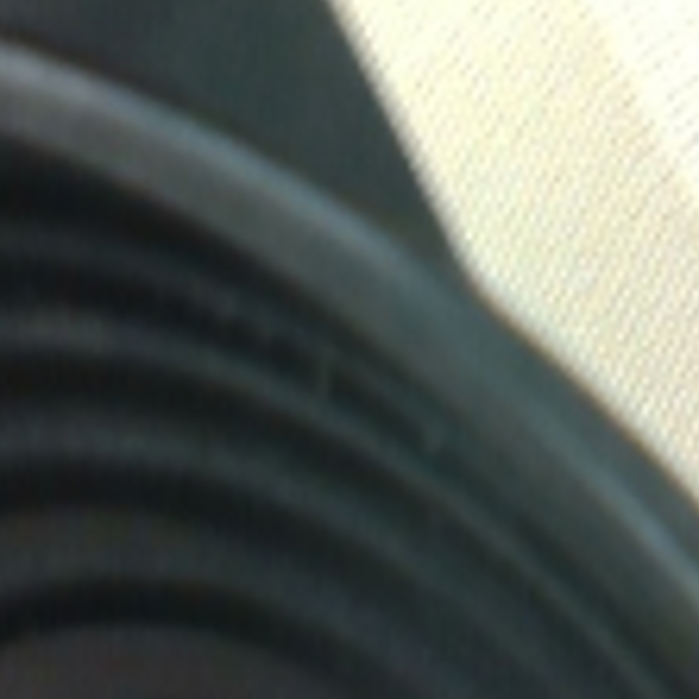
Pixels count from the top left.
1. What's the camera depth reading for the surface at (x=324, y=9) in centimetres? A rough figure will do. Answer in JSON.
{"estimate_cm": 35}
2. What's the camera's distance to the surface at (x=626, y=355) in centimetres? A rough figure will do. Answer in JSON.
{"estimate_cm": 32}
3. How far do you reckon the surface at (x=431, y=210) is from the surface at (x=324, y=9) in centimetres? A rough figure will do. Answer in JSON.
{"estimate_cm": 4}
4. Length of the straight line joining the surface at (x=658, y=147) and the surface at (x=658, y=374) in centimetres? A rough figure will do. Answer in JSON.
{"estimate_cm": 3}
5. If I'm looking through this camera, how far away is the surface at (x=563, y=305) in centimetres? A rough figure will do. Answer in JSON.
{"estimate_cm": 33}
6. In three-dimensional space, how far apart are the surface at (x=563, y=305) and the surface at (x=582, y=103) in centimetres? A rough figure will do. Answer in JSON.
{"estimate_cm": 3}
